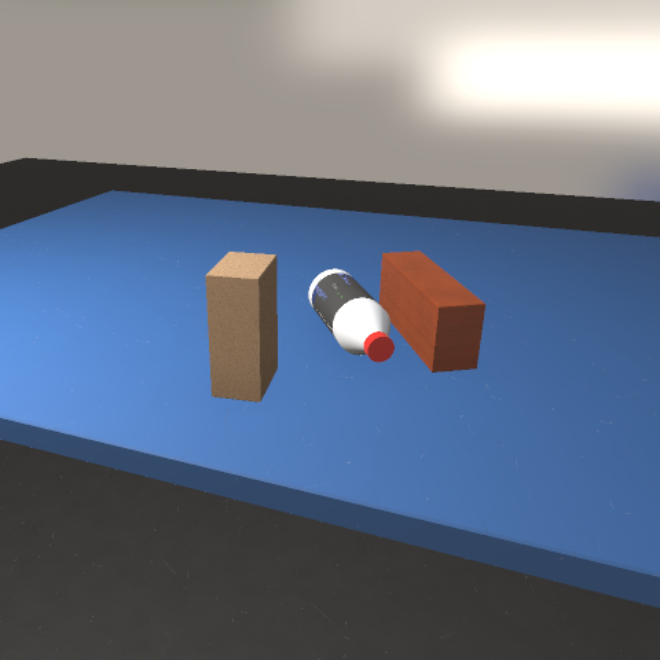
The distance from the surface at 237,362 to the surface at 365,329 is 15.2cm.
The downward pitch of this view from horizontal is 24°.
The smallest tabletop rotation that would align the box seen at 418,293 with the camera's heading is 15°.
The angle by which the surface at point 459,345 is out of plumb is 0°.
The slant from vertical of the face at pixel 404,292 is 0°.
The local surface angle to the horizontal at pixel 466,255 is 0°.
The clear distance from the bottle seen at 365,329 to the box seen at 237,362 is 7.2cm.
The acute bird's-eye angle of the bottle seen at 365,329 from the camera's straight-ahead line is 18°.
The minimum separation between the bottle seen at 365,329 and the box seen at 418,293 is 3.0cm.
